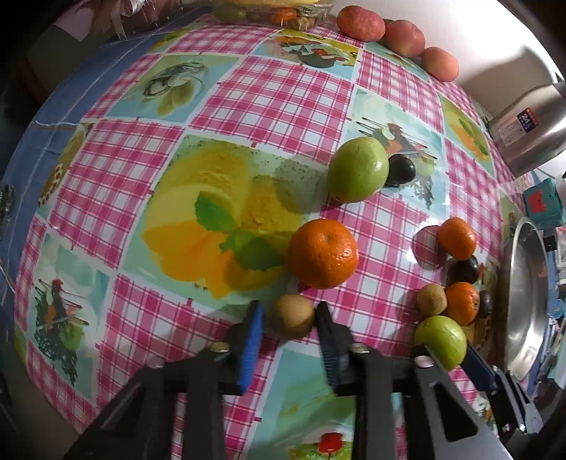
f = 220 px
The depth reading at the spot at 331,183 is 5.1 inches.
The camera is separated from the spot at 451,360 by 4.1 inches.
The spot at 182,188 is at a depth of 5.4 inches.
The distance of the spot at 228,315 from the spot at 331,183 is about 4.1 inches.
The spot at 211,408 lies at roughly 1.9 inches from the camera.
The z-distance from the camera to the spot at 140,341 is 4.5 inches.
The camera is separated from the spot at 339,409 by 4.8 inches.
